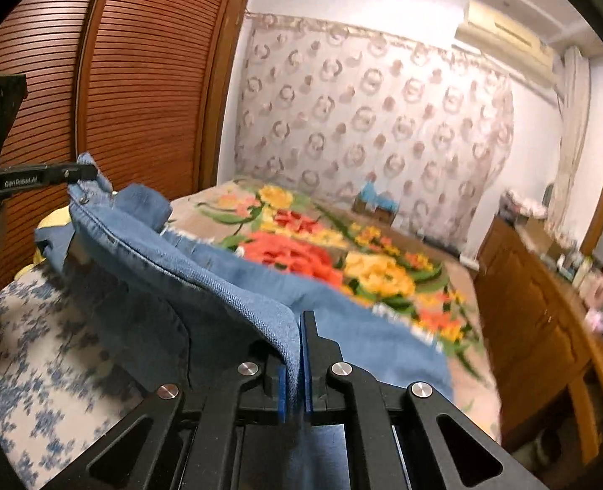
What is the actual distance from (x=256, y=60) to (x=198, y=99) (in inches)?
42.94

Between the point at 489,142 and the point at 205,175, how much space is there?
196.9 centimetres

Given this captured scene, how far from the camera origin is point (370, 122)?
1.754 metres

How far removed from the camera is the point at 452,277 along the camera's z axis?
110.2cm

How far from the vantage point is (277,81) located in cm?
179.9

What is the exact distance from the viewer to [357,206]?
1831 millimetres

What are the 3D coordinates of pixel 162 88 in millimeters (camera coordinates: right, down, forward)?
(-550, -637, 817)

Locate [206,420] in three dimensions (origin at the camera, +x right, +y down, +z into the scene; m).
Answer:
(-0.024, 0.045, 0.053)

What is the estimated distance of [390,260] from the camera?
1079mm

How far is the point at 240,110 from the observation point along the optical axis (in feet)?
6.524

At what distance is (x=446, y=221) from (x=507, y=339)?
1.016 meters

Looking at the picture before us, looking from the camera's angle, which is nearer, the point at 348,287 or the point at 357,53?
the point at 348,287

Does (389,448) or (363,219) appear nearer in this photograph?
(389,448)

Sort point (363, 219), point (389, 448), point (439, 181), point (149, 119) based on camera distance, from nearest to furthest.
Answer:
point (389, 448)
point (149, 119)
point (363, 219)
point (439, 181)

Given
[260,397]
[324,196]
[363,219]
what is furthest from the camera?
[324,196]

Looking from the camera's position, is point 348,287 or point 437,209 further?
point 437,209

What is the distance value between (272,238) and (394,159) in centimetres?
130.4

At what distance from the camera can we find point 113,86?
0.599m

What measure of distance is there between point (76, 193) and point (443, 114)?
6.735 ft

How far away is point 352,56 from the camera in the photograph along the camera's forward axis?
5.142 ft

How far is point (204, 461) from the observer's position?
0.131ft

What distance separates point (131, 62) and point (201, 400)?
1.048 meters

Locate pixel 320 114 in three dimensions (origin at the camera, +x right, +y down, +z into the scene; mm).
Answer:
(154, -987, 1830)
